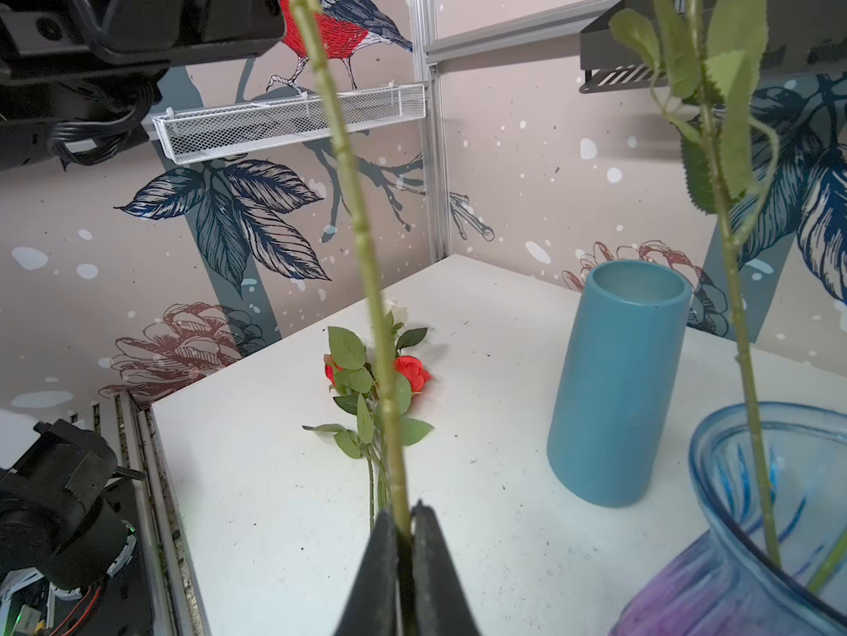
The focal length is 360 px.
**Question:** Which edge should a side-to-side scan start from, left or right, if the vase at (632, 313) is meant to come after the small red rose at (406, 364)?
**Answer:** Left.

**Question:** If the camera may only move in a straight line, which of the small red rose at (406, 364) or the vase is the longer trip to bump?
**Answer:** The small red rose.

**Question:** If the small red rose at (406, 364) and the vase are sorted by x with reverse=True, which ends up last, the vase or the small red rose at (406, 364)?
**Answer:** The small red rose.

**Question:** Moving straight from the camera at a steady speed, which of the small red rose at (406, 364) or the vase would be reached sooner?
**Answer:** The vase.

